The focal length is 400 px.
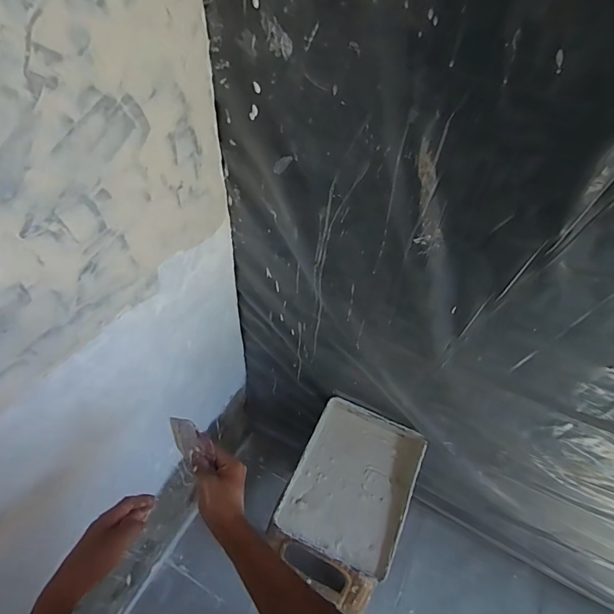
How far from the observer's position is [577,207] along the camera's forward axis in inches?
19.47

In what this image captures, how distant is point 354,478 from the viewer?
0.980 metres

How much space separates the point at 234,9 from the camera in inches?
20.49

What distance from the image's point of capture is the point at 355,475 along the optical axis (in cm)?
98.5

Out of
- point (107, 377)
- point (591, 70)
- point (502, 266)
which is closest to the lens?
point (591, 70)

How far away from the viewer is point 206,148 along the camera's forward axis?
2.142ft

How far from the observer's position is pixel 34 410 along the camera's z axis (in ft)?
1.842

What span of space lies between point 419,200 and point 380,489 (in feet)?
2.303

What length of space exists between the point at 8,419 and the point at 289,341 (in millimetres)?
593

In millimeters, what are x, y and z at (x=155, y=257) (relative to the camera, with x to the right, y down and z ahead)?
(-247, -80, 654)

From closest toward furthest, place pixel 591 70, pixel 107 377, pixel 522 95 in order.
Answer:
1. pixel 591 70
2. pixel 522 95
3. pixel 107 377

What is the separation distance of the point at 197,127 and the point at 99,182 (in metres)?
0.186

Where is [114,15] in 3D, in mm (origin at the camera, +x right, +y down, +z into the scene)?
(-210, -318, 437)

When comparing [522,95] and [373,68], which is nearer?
[522,95]

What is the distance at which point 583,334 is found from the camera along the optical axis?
609 mm

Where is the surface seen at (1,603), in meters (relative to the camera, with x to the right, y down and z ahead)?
(-0.473, 0.460, 0.621)

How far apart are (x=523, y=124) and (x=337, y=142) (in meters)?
0.241

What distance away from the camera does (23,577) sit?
643 millimetres

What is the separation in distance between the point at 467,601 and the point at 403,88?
1.399 metres

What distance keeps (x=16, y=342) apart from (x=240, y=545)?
1.225 ft

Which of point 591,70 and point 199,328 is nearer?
point 591,70

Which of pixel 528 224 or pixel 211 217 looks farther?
pixel 211 217

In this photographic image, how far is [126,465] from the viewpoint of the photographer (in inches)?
31.14
